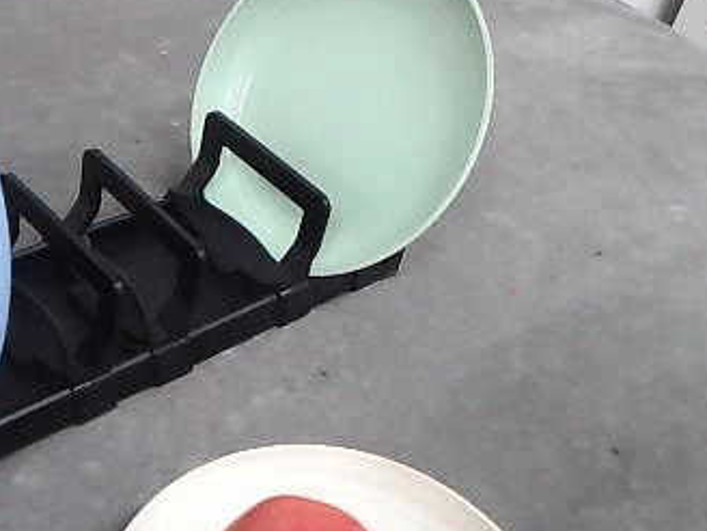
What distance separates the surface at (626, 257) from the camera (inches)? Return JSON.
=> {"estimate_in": 27.8}
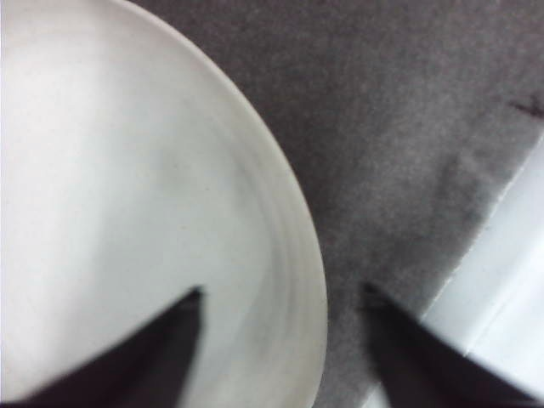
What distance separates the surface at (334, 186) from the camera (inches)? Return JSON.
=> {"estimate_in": 5.2}
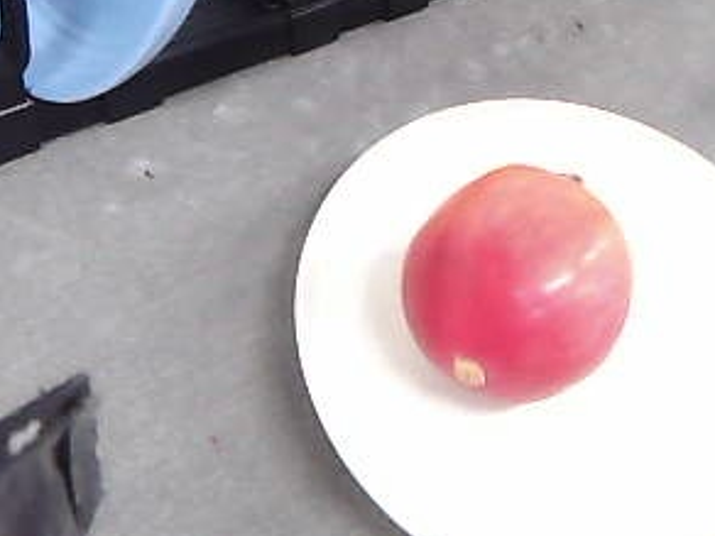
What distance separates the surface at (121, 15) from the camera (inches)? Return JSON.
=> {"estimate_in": 16.2}
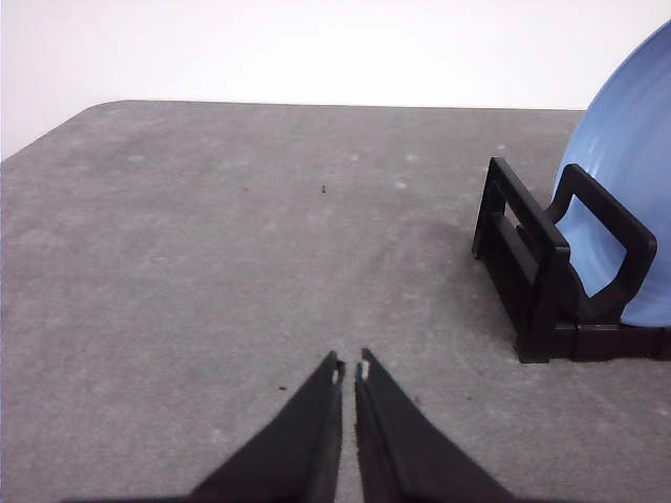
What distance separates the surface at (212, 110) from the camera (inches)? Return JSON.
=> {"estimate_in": 26.5}
